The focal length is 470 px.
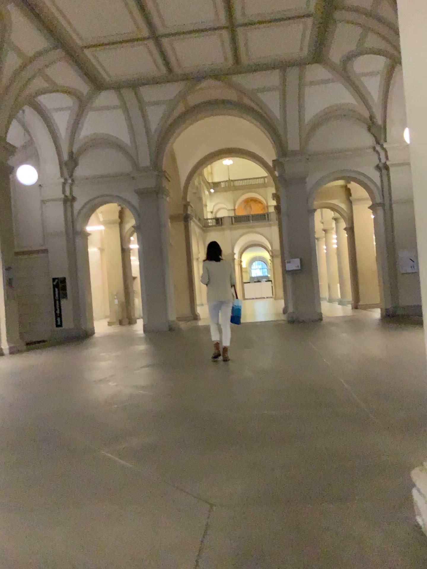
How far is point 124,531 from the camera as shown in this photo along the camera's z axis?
2.00 m

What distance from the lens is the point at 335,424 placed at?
3.26 metres

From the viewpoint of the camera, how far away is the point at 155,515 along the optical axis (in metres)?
2.12

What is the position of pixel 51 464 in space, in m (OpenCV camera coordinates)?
(-1.00, 1.11, 2.88)

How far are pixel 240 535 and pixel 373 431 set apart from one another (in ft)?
4.88

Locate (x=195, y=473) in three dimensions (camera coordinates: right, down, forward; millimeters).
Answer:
(-101, 1037, 2568)

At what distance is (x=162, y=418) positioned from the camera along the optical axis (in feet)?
12.4

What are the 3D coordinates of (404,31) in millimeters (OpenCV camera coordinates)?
(721, -954, 1788)

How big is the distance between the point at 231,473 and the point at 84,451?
1094 millimetres

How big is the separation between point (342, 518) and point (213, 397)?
7.99 ft

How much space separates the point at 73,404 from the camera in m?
4.44

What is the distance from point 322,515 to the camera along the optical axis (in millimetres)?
1993

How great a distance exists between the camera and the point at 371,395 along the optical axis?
3.99 metres

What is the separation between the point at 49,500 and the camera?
237 centimetres

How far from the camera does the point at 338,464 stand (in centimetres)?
253
